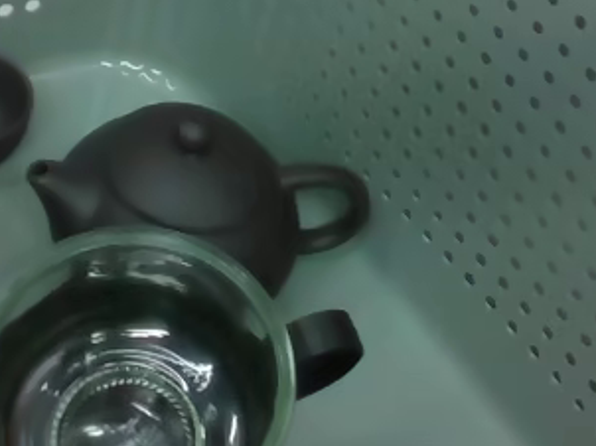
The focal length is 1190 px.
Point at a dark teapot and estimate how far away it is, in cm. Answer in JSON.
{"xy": [178, 168], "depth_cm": 37.5}
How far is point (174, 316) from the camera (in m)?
0.331
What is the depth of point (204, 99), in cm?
46.7
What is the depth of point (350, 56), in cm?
39.9
